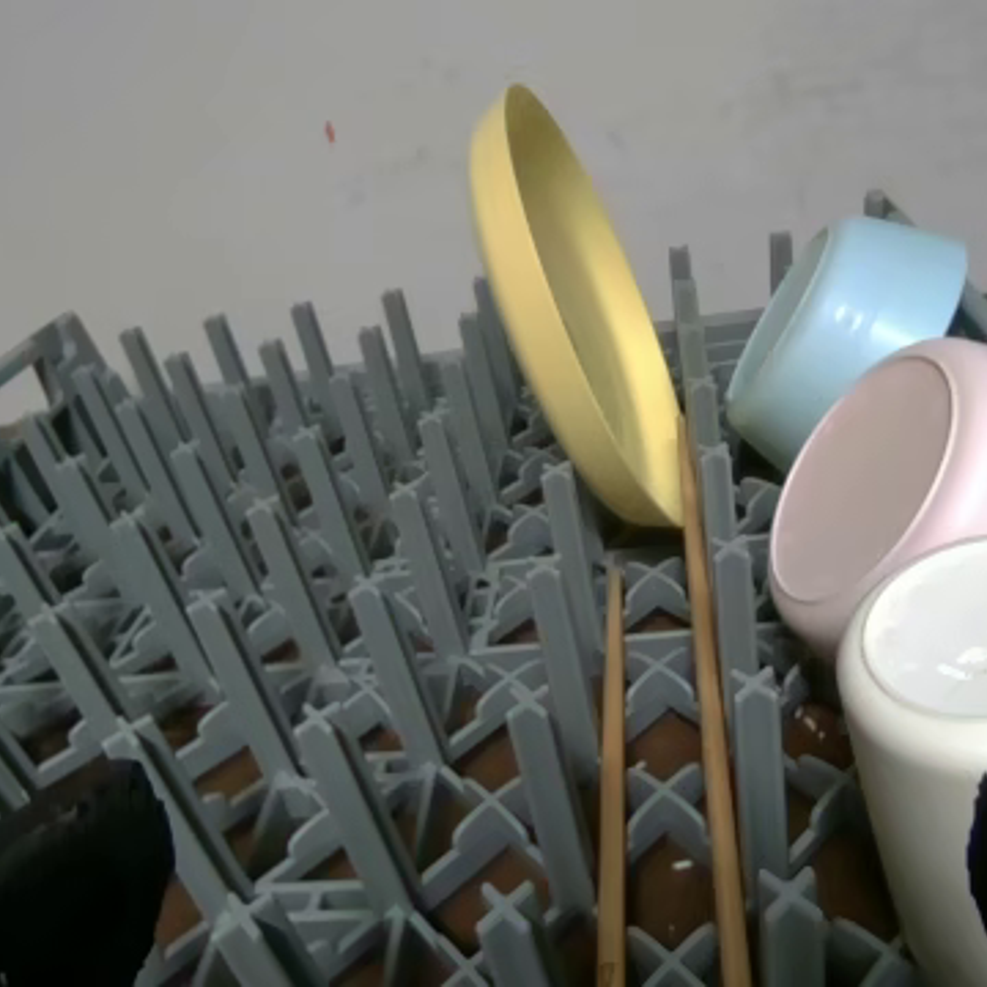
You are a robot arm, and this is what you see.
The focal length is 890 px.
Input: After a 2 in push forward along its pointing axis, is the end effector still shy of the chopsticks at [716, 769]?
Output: Yep.
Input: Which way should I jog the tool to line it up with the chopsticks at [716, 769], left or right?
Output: Right.
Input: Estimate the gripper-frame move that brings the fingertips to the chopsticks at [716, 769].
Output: Right 1.7 in, down 3.8 in, forward 4.3 in.
